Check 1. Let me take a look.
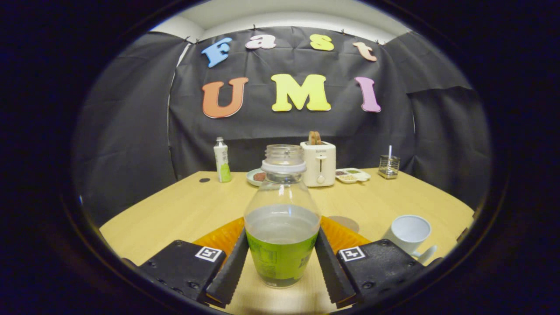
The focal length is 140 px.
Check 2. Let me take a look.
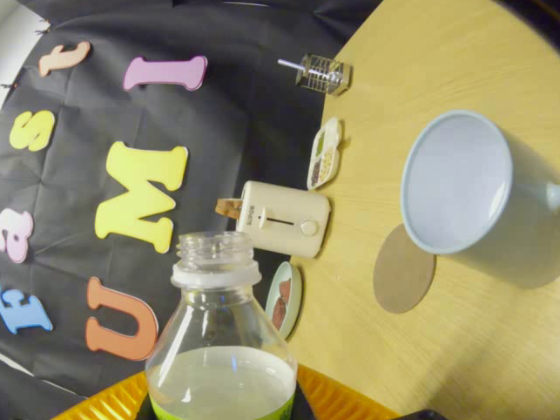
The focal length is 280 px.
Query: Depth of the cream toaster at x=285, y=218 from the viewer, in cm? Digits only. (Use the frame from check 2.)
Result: 48.3
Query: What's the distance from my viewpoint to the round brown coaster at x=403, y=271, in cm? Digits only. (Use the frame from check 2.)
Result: 27.5
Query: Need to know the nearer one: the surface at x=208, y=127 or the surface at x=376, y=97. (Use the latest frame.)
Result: surface at x=376, y=97
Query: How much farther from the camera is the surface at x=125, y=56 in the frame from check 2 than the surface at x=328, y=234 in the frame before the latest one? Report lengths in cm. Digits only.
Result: 65.4
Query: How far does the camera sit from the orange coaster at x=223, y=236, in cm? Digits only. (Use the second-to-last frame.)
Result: 9.4
